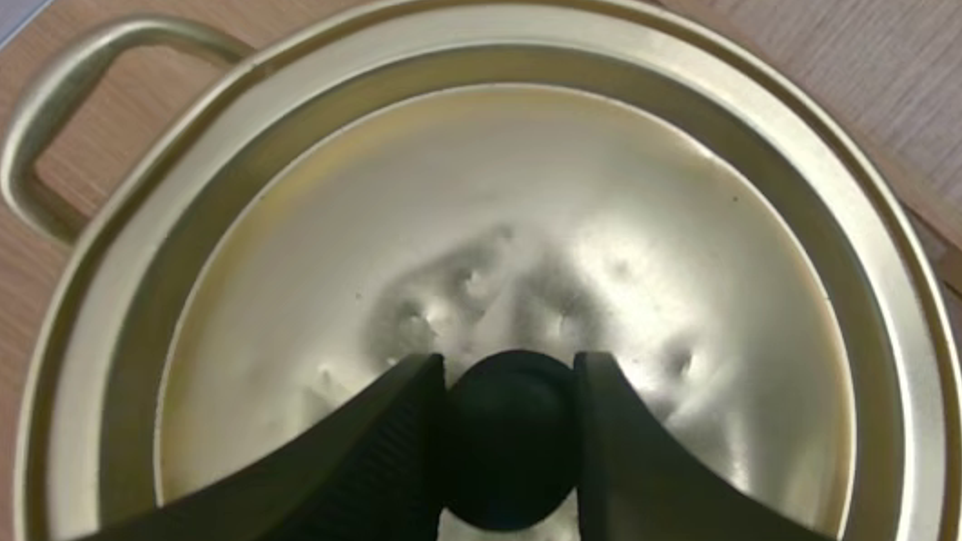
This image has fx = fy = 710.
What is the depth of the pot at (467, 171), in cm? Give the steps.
Actual span ≈ 16.4 cm
Edge pixels: (72, 247), (948, 331)
Span in the image = √((948 - 72)² + (331 - 247)²) = 880 px
Distance from the camera = focal length · actual span / span in the image = 710 · 16.4 / 880 = 13.2 cm
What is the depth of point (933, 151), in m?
0.204
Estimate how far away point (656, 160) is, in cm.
14.3
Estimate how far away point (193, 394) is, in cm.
13.8
